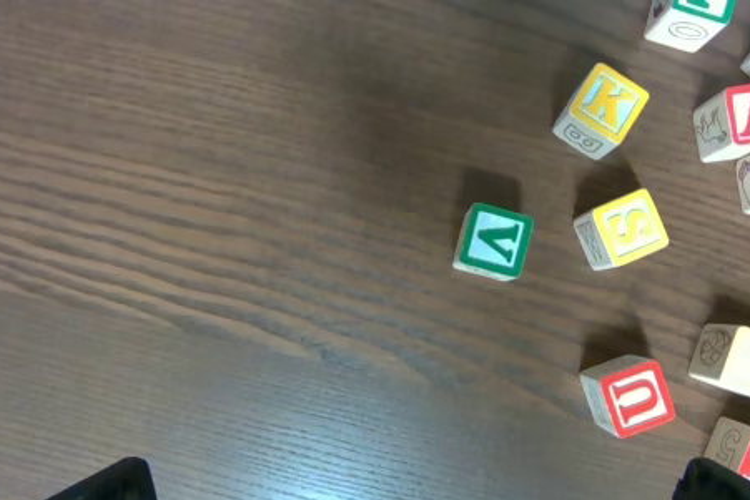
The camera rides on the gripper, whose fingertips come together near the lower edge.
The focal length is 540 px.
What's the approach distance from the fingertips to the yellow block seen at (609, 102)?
Still 0.204 m.
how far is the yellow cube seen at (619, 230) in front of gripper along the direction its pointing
0.176 m ahead.
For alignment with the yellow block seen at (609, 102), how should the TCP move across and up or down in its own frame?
It's 0.096 m right and 0.044 m up.
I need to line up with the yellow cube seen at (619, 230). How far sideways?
Approximately 0.100 m right.
